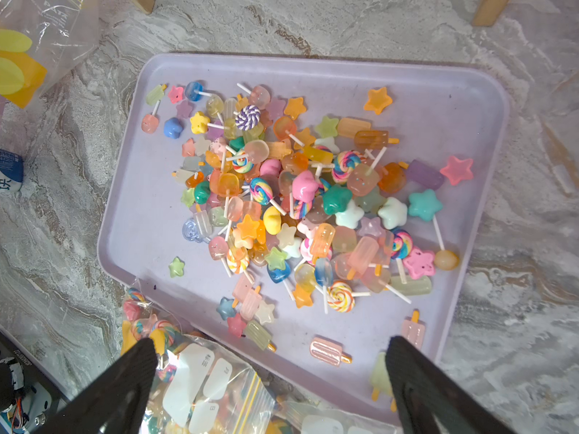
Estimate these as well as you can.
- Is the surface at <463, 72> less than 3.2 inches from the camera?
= No
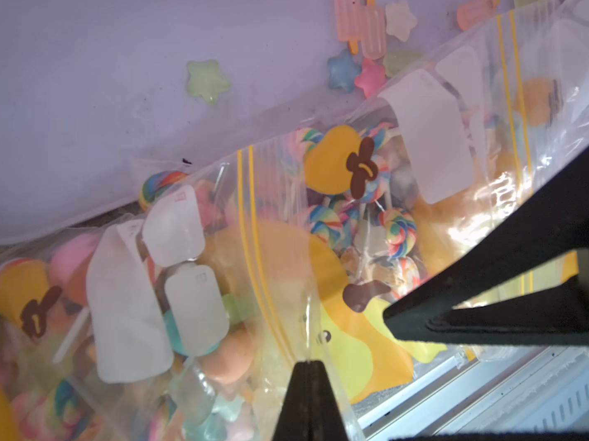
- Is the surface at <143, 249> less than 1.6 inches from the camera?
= No
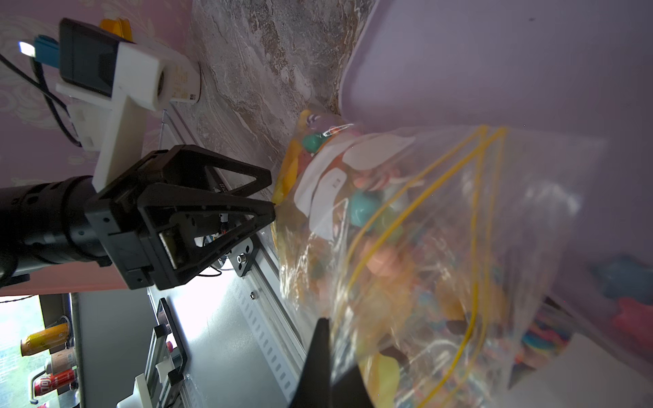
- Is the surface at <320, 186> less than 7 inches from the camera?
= Yes
